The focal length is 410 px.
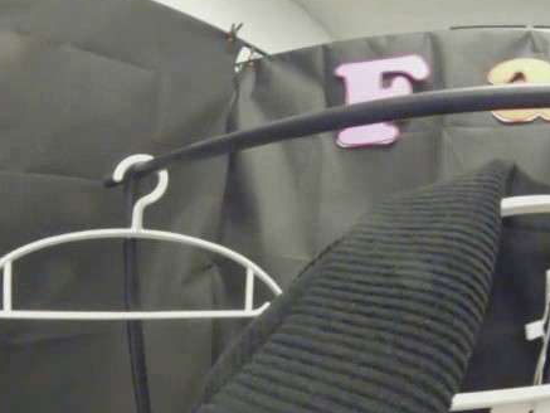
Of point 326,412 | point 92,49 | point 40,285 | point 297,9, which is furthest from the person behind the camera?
point 297,9

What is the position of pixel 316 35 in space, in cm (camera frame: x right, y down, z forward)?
(26.7, -137.3, 257.8)

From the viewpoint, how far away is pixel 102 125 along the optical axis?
3.266 ft

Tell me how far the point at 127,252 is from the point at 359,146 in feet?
2.65

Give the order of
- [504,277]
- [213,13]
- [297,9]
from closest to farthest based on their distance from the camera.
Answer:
[504,277], [213,13], [297,9]

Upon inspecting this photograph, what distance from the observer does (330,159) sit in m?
1.14

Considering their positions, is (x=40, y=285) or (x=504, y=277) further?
(x=40, y=285)

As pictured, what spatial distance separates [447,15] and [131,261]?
2.91m

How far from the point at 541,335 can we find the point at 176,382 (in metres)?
1.02

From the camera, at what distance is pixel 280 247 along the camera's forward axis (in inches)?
44.01

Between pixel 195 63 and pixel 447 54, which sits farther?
pixel 195 63

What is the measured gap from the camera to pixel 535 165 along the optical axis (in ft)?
2.74

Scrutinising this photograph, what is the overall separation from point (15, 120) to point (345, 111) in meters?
0.88

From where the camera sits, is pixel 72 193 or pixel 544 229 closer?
pixel 544 229

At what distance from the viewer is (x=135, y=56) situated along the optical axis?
1.12 metres

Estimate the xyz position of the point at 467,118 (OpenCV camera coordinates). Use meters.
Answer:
(0.499, -0.287, 0.965)

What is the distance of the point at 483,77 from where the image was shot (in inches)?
39.05

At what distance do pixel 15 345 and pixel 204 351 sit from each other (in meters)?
0.55

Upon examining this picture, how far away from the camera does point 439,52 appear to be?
1085 mm

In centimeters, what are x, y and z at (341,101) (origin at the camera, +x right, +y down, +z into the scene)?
(20.0, -37.7, 120.4)

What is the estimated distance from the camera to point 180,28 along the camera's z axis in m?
1.30

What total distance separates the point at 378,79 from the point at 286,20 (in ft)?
4.75

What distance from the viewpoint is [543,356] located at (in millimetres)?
151
